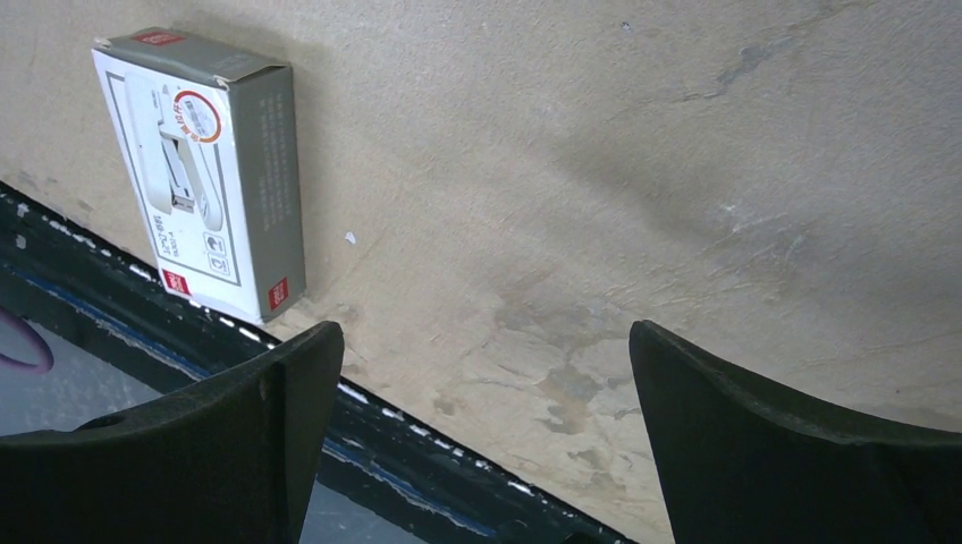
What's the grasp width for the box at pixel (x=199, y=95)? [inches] 2.5
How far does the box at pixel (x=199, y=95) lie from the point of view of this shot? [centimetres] 15.8
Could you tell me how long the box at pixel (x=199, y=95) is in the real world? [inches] 4.6
